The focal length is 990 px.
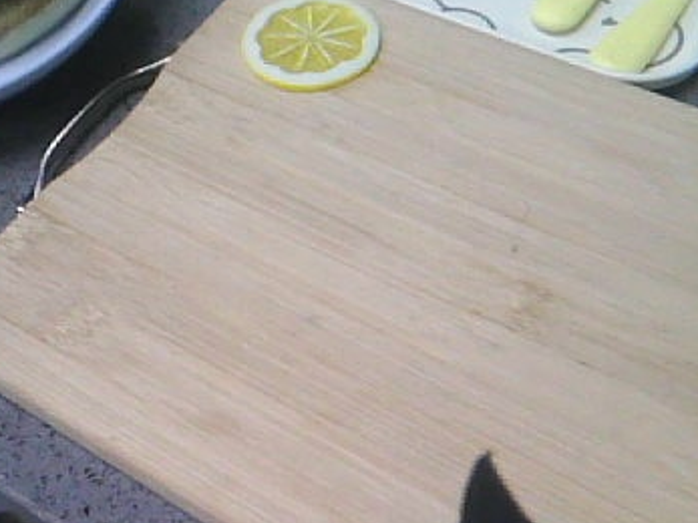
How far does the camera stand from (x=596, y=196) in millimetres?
382

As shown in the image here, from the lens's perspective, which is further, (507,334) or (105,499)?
(507,334)

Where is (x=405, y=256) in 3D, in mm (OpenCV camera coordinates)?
(20, -2, 365)

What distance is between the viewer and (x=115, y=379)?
0.334 m

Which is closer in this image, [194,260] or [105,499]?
[105,499]

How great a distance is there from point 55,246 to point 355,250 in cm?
11.3

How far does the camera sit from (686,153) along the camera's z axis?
1.292 feet

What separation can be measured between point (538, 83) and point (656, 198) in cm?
7.0

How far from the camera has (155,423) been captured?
0.324 meters

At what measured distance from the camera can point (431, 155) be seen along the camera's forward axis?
0.394 m

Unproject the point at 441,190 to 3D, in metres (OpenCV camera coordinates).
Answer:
(0.034, -0.027, 0.384)

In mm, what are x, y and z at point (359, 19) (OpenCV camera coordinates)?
(4, -104, 436)

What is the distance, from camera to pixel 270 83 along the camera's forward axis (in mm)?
418

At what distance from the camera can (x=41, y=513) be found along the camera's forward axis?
320mm

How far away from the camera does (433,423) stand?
325 millimetres

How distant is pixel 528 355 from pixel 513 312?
0.056ft

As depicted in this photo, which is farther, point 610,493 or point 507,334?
point 507,334

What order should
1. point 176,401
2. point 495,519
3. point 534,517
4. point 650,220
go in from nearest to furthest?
point 495,519 < point 534,517 < point 176,401 < point 650,220

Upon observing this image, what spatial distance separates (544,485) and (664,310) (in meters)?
0.080

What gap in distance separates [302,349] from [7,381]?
10.4cm

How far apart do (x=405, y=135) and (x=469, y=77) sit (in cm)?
4.1

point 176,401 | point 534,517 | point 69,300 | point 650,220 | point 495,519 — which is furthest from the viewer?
point 650,220

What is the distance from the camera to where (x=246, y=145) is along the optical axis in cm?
39.8
